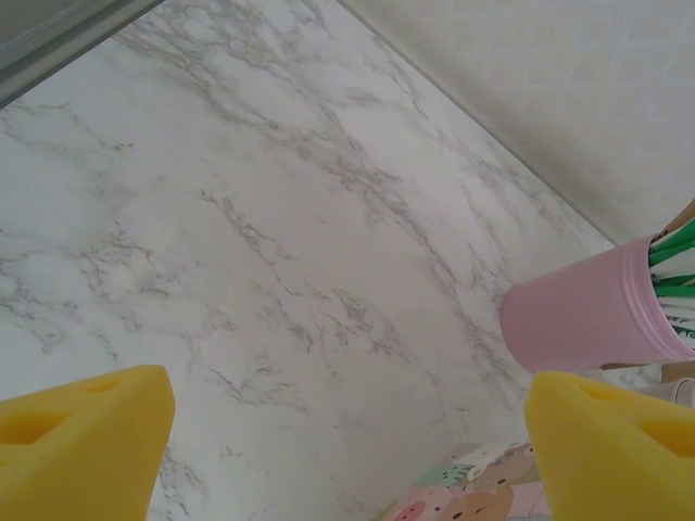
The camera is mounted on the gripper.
Distance from the surface at column 542, row 370 to the surface at column 19, row 30 in centimeters? Leave out the unit.
Answer:
56.9
Roughly how far is the surface at column 314, row 493 from the surface at column 412, row 74 in the actual scene in centimeters? Leave out the unit.
Answer:
47.9
How far from the camera would you say the surface at column 535, row 391 is in centimeters? Leave out the unit.
Answer:
9.2
